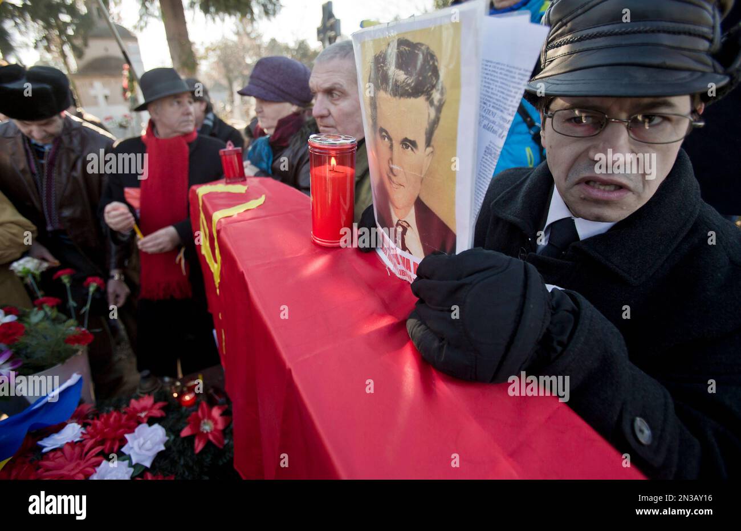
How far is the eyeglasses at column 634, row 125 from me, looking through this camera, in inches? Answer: Approximately 17.0 in.
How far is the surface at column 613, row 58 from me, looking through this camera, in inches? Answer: Approximately 15.4 in.
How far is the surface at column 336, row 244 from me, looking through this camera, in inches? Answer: Approximately 22.4 in.
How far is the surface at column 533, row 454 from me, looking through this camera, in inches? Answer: Approximately 12.8 in.
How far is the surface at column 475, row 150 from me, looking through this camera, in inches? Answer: Approximately 13.8 in.
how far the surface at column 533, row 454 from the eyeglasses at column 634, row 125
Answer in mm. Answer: I'd say 329 mm.
